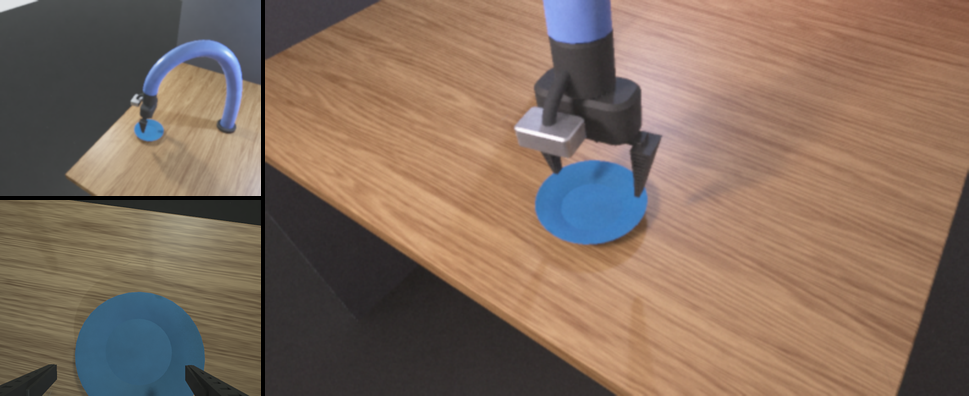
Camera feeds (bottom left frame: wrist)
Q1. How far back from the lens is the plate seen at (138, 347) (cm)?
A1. 15.8

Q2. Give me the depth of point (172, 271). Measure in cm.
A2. 16.1

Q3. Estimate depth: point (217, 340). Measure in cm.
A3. 15.7

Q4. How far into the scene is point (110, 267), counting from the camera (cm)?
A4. 16.5

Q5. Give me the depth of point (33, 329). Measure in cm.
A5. 16.9

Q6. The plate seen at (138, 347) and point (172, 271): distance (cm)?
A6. 10.1

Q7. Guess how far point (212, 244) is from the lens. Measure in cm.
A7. 15.9

